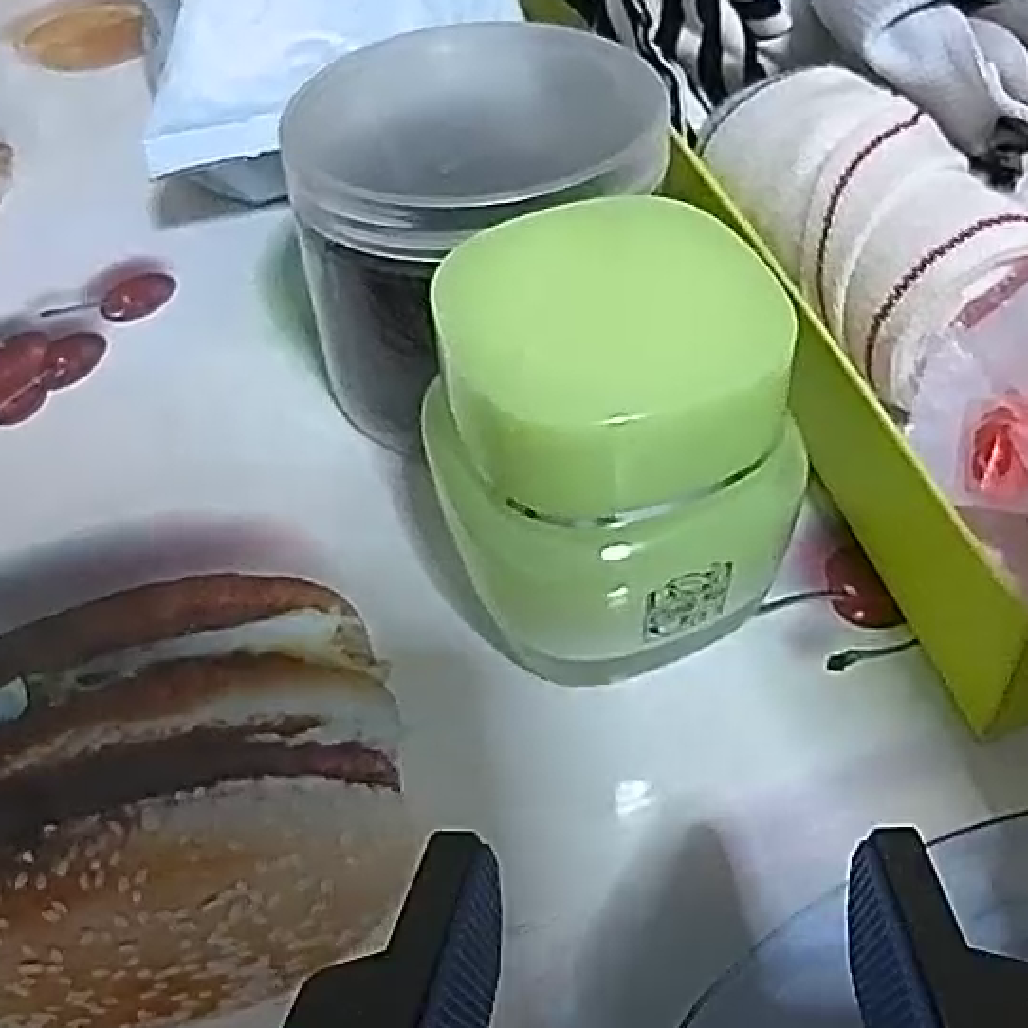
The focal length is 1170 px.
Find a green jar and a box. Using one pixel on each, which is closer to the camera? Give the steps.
Green jar: at (611, 442), depth ≈ 14.7 cm
Box: at (1011, 664), depth ≈ 16.8 cm
Comparison: 14.7 < 16.8
Closer to the camera: green jar
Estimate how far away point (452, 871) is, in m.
0.11
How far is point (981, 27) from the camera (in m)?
0.22
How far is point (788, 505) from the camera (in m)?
0.17
